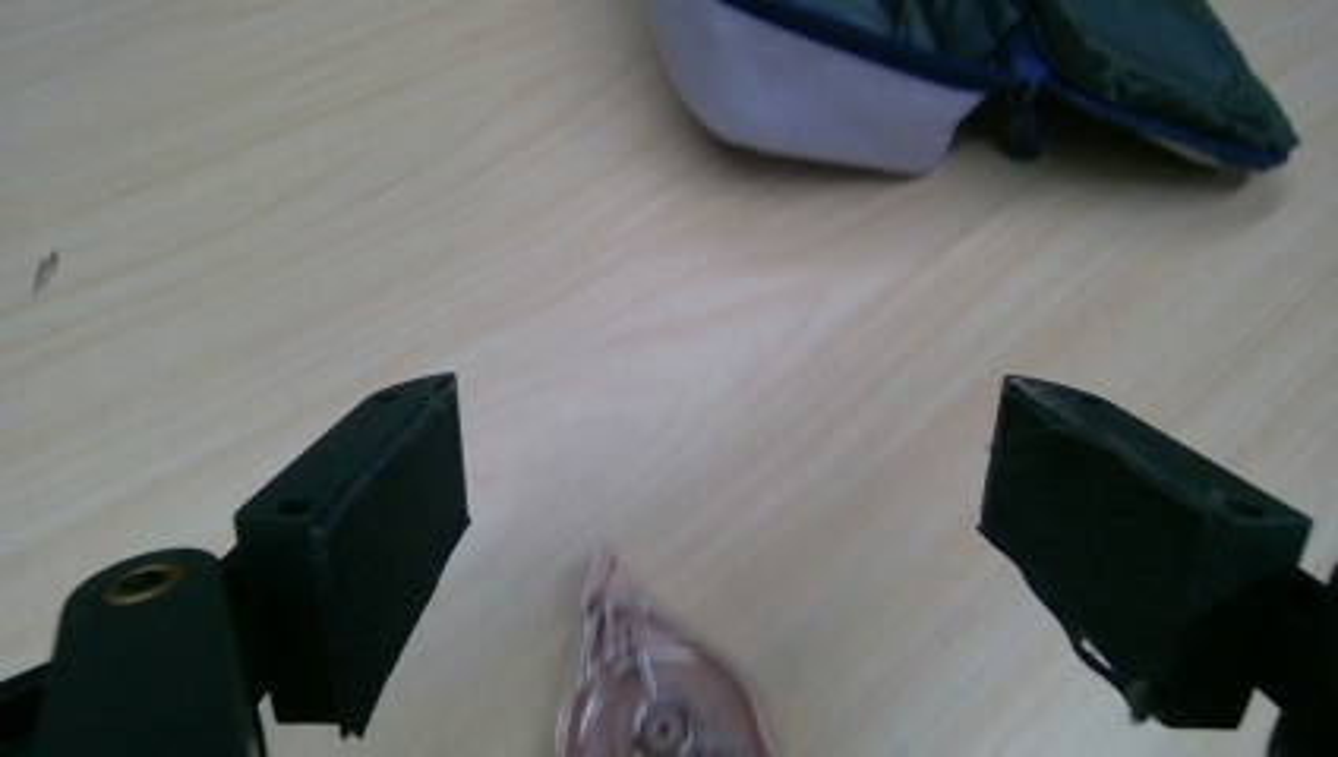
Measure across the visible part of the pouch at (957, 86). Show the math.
Actual size ~ 18.6 cm
Edge pixels: (676, 86), (1263, 86)
Size in pixels = 1263 - 676 = 587 px
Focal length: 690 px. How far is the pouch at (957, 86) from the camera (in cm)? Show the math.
Depth = focal length * actual size / size in pixels = 690 * 18.6 / 587 = 21.9 cm
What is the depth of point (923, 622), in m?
0.154
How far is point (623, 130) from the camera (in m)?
0.245
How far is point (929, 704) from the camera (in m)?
0.146
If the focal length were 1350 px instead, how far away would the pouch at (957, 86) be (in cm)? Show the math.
Depth = focal length * actual size / size in pixels = 1350 * 18.6 / 587 = 42.8 cm
